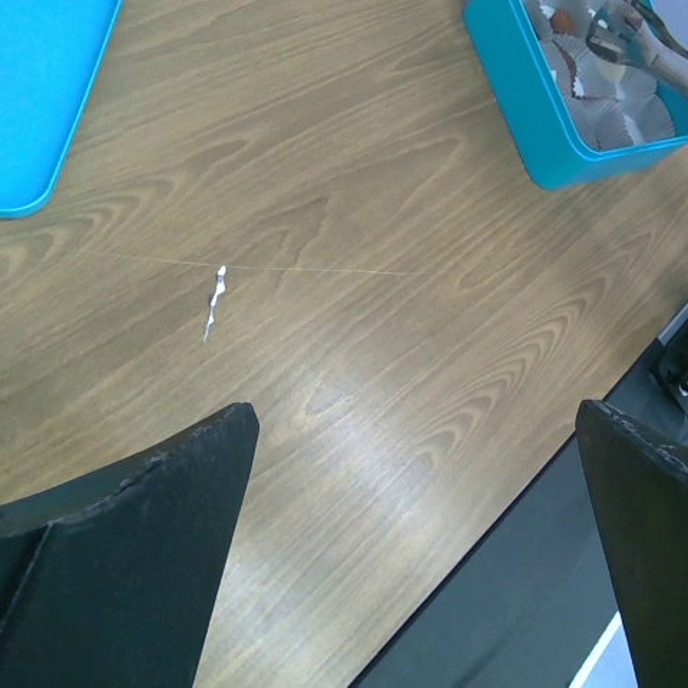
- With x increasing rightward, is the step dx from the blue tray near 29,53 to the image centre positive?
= yes
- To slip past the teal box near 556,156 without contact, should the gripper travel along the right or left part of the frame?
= left
